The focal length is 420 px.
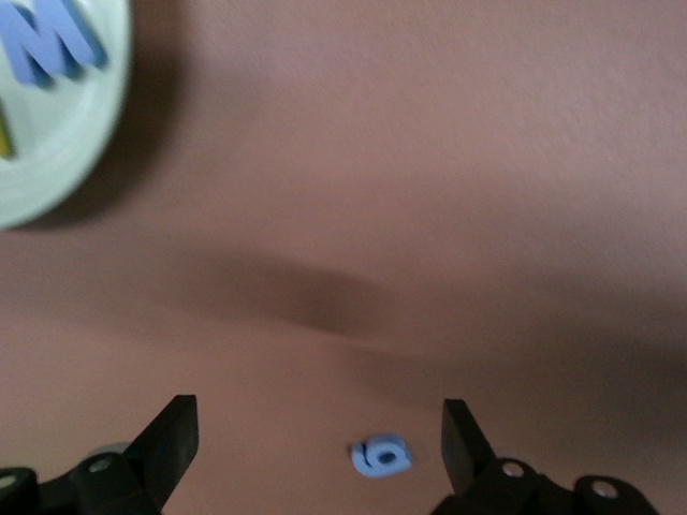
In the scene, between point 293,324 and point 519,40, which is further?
point 293,324

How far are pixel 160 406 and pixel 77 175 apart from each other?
150 mm

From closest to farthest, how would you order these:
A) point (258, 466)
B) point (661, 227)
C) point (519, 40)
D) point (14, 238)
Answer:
1. point (519, 40)
2. point (661, 227)
3. point (14, 238)
4. point (258, 466)

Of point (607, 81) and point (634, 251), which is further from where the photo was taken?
point (634, 251)

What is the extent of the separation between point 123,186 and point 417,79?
149mm

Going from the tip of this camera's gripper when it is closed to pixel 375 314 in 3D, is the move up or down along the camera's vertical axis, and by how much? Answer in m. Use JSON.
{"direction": "up", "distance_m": 0.034}

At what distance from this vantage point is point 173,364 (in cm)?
24.3

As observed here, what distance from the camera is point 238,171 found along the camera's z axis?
199mm

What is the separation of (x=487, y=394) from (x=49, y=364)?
26.1cm

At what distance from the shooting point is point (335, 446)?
25.8 cm

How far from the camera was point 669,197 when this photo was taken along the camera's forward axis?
0.191 metres

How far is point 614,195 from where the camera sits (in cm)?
19.2

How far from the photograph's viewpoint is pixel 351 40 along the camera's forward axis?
0.576 feet

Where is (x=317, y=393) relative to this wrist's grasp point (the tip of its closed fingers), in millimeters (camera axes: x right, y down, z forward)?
(-7, 15, 80)

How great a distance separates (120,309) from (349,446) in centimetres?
15.8

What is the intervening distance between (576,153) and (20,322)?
1.015 feet

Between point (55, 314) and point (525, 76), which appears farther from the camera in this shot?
point (55, 314)

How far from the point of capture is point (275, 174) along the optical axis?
0.651 feet

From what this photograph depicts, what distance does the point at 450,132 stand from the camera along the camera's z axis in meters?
0.186

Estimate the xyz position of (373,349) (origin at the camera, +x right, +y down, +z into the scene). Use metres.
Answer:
(0.014, 0.048, 0.231)

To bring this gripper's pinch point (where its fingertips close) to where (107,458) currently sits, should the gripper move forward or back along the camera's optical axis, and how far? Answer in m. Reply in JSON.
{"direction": "back", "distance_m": 0.058}

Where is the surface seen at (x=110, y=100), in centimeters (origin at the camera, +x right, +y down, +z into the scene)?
(-9.4, -6.4, 16.4)

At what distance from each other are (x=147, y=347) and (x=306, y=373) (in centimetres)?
9.4

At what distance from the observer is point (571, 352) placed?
22.4 cm

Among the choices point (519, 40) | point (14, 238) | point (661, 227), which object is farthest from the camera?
point (14, 238)

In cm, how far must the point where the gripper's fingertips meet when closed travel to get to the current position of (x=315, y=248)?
8.4

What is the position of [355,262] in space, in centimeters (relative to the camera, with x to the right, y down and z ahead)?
(0.5, 0.0, 21.2)
